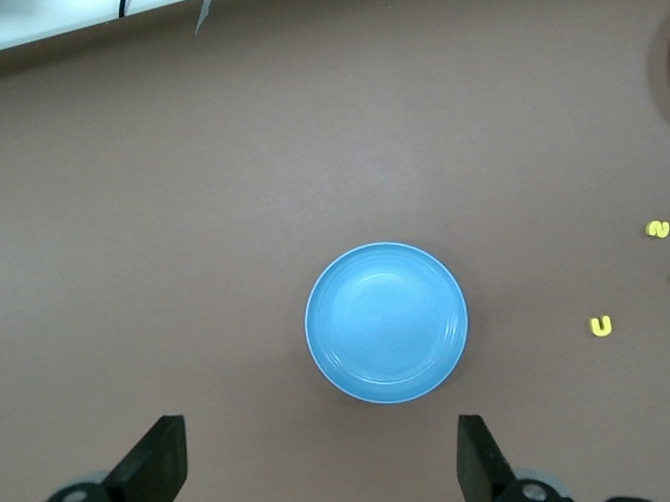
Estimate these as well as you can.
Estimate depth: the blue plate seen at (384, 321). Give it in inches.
22.6 in
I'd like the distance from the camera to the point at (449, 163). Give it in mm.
571 mm
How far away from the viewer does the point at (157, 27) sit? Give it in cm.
59.2 cm
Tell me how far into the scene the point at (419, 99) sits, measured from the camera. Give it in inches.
22.5 in
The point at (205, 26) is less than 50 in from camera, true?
Yes
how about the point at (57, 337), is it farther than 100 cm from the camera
No
